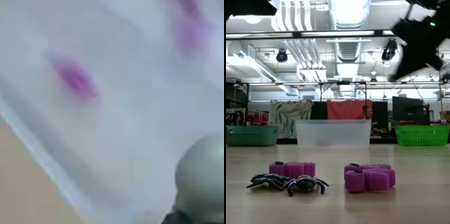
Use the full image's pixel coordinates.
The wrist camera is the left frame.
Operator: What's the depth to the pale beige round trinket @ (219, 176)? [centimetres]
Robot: 10.0cm
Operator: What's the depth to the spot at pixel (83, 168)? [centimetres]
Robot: 30.8cm
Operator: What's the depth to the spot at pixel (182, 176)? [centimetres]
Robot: 10.5cm
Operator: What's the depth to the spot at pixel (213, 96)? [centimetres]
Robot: 31.9cm
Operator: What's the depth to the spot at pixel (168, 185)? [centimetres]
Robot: 29.1cm
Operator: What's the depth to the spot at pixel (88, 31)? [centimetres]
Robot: 37.0cm
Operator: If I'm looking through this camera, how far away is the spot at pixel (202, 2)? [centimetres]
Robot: 36.4cm
